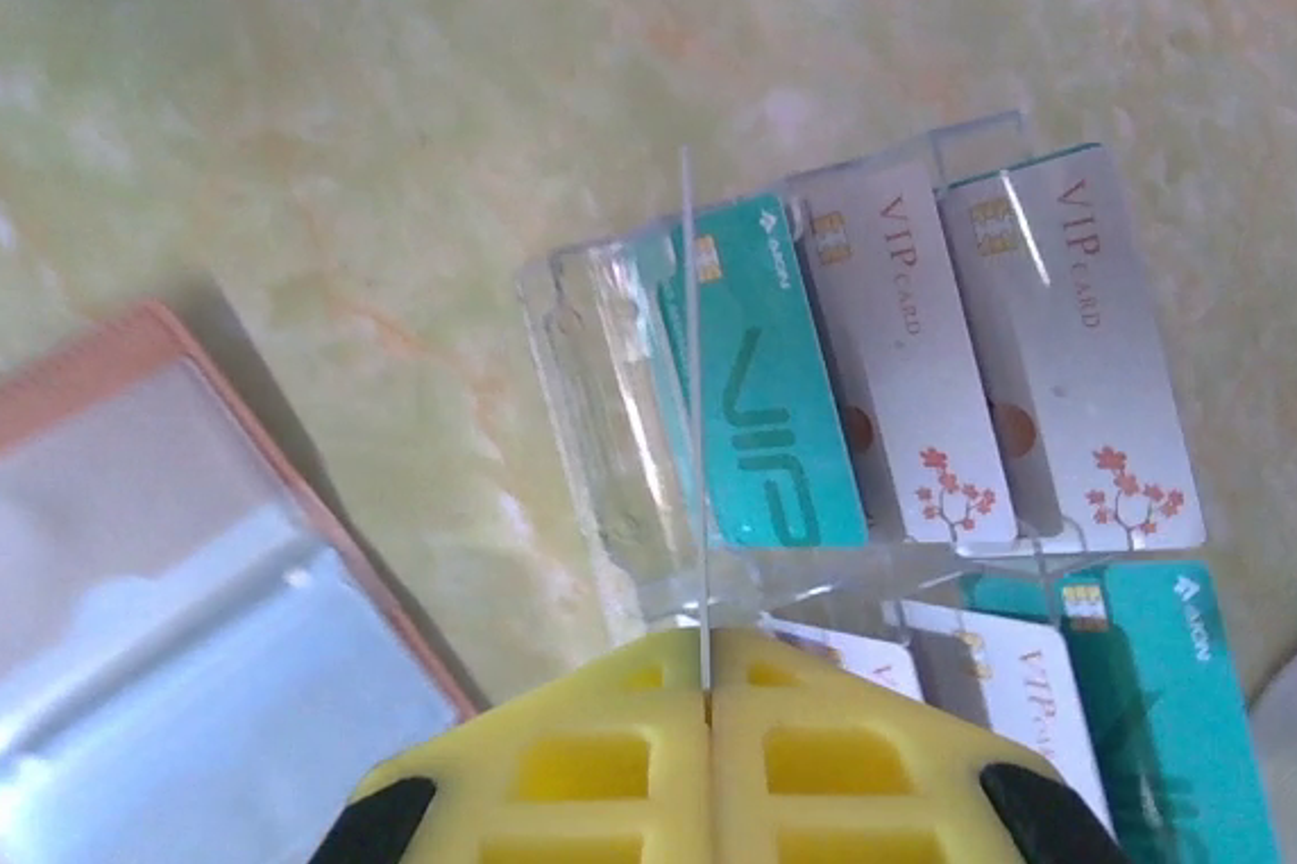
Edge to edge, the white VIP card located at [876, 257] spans 30 mm.
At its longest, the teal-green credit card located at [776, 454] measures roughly 82 mm.
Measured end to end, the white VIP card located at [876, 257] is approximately 87 mm.
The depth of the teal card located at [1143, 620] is 191 mm.
